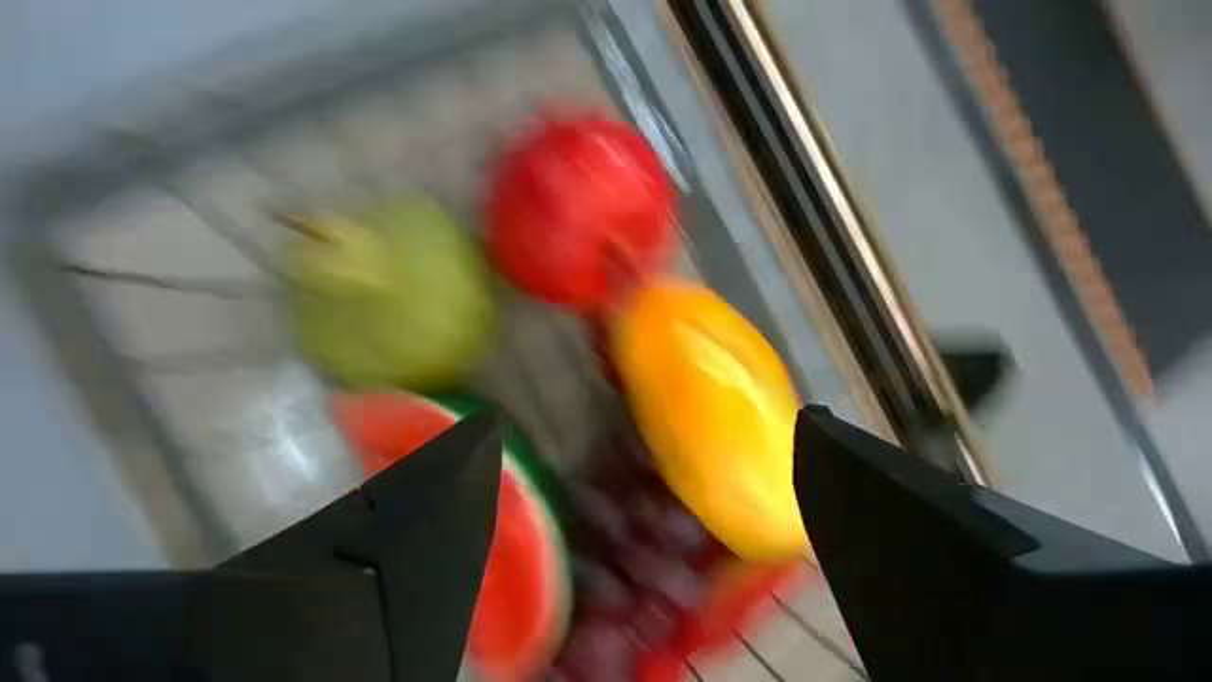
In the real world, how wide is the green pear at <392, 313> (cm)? Around 7.6 centimeters, I'd say.
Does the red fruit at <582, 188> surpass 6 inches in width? no
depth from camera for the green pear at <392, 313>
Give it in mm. 229 millimeters.
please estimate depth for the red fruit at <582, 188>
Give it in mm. Its depth is about 245 millimeters.
